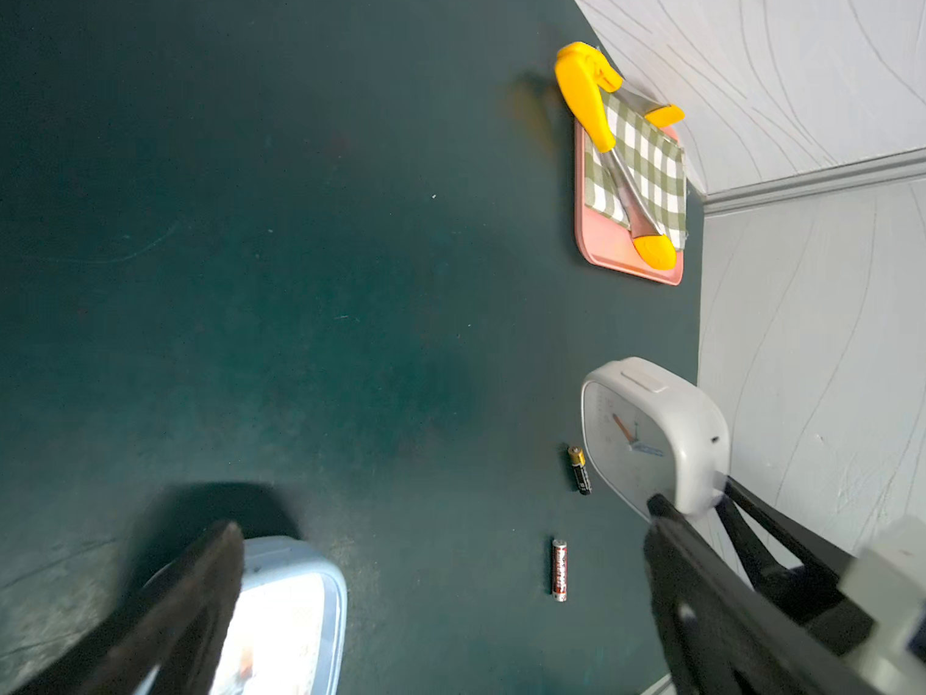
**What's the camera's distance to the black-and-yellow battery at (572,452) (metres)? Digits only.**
0.409

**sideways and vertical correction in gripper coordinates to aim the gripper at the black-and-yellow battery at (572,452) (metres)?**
right by 0.129 / down by 0.207

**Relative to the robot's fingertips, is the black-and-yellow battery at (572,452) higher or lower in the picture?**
higher

